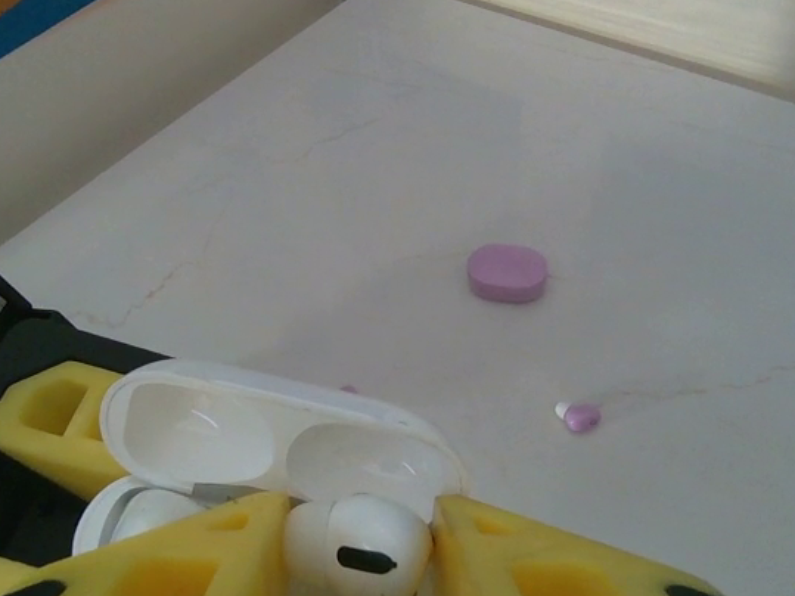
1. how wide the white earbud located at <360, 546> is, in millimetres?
Probably around 14 millimetres.
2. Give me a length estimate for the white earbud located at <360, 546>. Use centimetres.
Roughly 2.1 centimetres.
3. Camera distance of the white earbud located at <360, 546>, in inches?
Around 3.2 inches.
